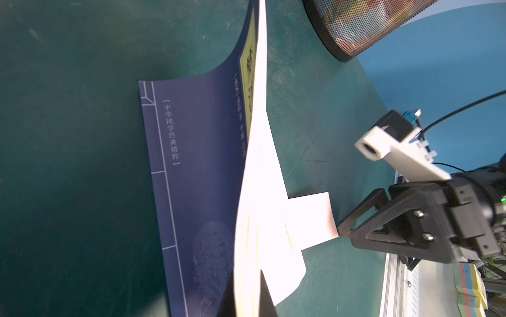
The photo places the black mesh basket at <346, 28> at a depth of 300 millimeters.
